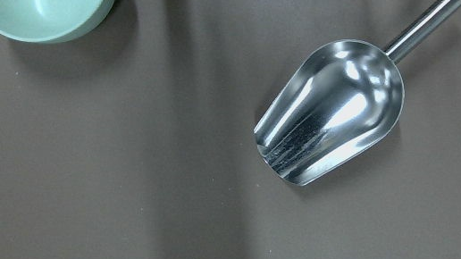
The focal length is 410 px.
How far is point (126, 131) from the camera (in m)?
0.407
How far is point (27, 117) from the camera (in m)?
0.413
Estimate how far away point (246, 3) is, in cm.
41.4
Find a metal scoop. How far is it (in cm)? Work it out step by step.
Pixel: (340, 103)
Opposite edges: (335, 42), (402, 102)
Apparent size = sqrt((402 - 335)^2 + (102 - 42)^2) = 90 px
Physical size: about 7.8 cm
Distance = focal length * physical size / apparent size = 410 * 7.8 / 90 = 35.5 cm
